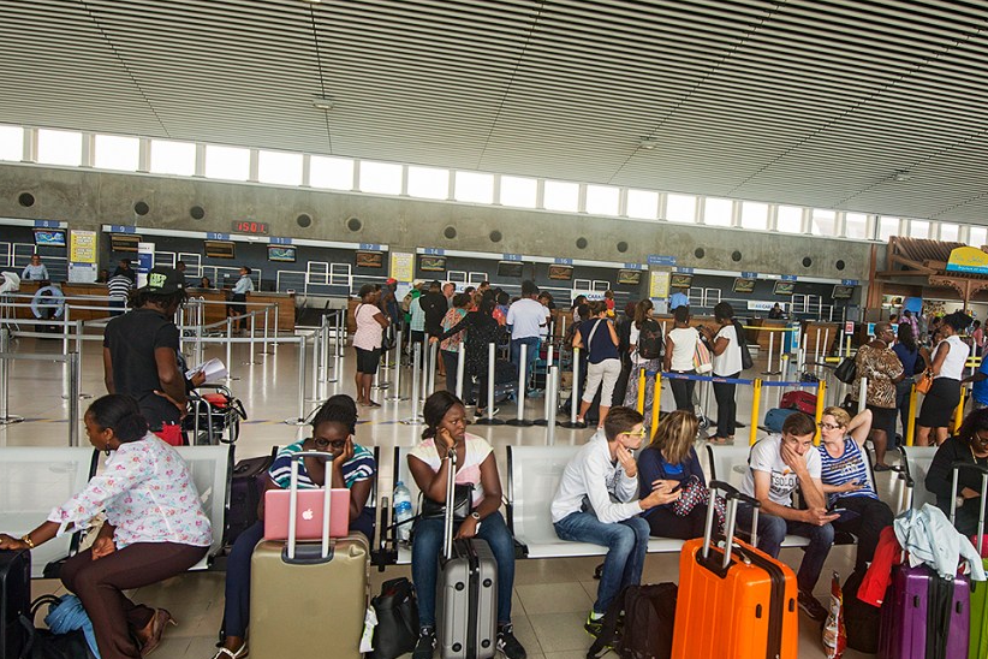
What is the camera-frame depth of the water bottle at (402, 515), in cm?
361.5
